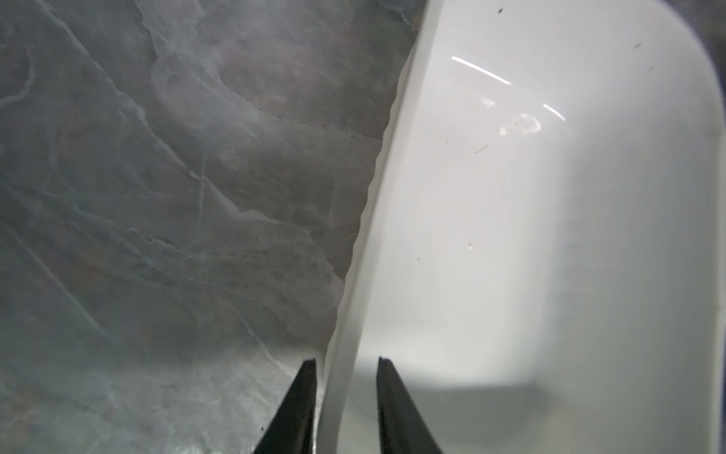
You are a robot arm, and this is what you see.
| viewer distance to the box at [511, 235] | 159 millimetres |
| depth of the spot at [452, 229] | 153 millimetres |
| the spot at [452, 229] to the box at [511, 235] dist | 40 millimetres |
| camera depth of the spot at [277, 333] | 131 millimetres |
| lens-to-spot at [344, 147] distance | 149 millimetres |
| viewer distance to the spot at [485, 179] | 159 millimetres |
